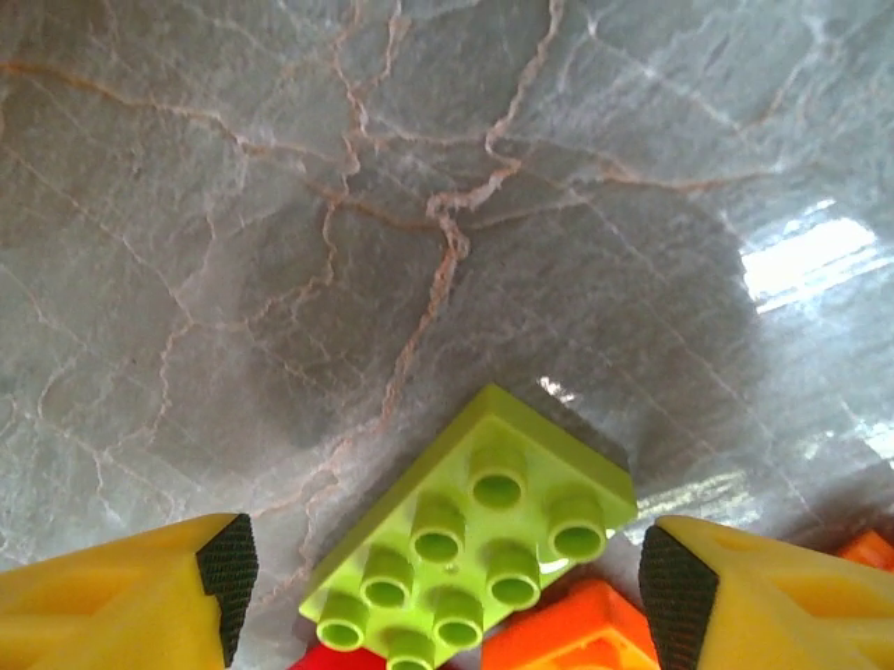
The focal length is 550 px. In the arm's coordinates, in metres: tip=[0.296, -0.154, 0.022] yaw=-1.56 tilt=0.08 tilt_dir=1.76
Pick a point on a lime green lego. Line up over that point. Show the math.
Lime green lego: at (468, 559)
Spot straight below the gripper: (447, 539)
Gap right in the image ≈ 0.003 m
Gap up in the image ≈ -0.006 m
Image right, in the arm's axes = (cos(yaw), sin(yaw)) = (cos(-1.56), sin(-1.56)) = (0.011, -1.000)
Image up, in the arm's axes = (-sin(yaw), cos(yaw)) = (1.000, 0.011)
Move = gap right × image right + gap up × image up = 0.003 × (0.011, -1.000) + (-0.006) × (1.000, 0.011) = (-0.006, -0.003) m
Goal = tip + move = (0.296, -0.154) + (-0.006, -0.003) = (0.290, -0.157) m
Length of the move = √((-0.006)² + (-0.003)²) = 0.007 m
Lined up to begin with (within 0.02 m)? 0.007 < 0.02, so yes
